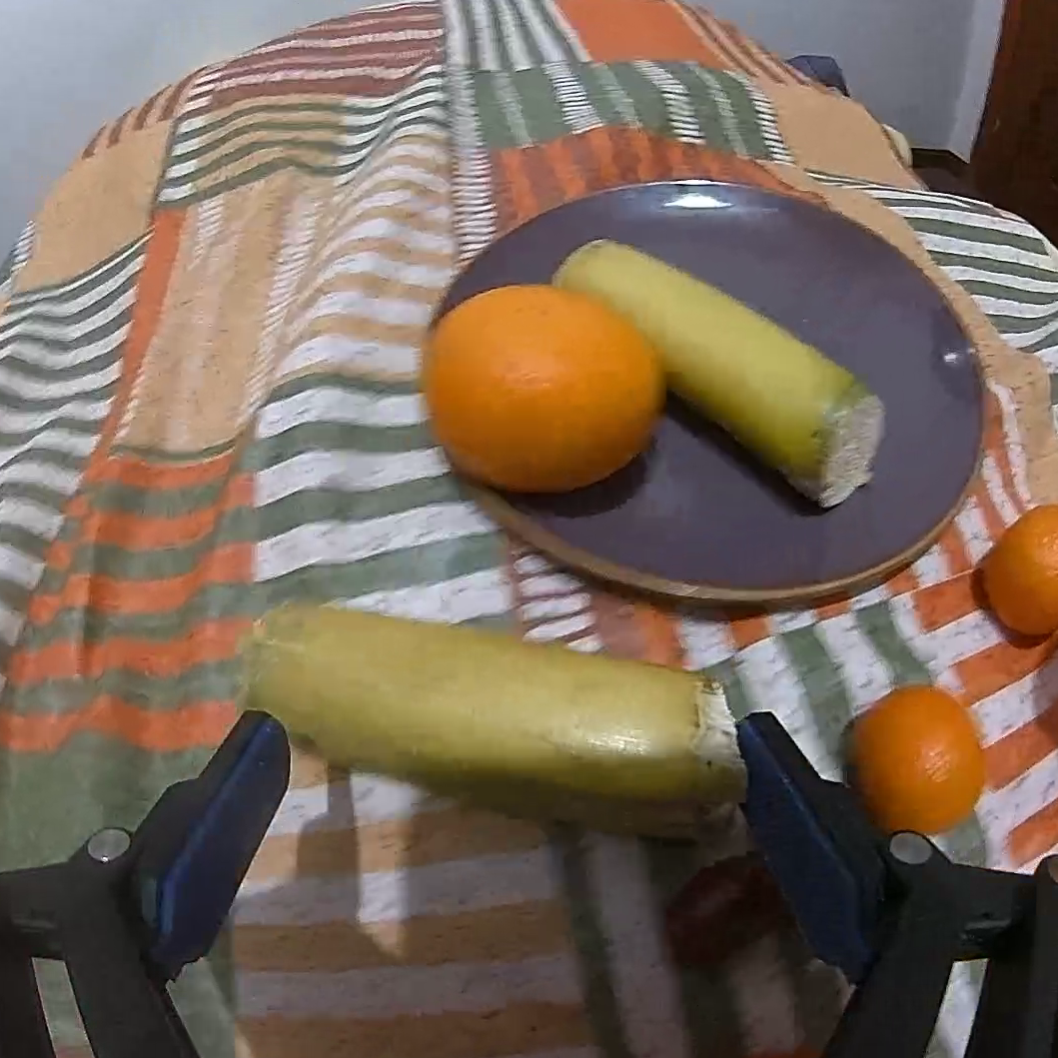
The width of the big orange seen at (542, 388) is 6.2 cm.
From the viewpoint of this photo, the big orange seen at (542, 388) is 14.1 cm away.
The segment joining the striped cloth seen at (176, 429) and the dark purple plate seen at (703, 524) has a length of 19.4 cm.
